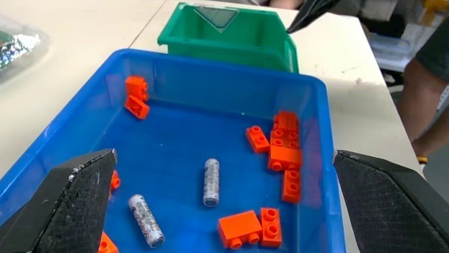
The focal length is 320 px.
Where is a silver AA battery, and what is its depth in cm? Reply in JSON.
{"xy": [149, 226], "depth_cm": 24.5}
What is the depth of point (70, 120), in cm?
28.5
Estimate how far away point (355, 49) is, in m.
0.554
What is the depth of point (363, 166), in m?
0.085
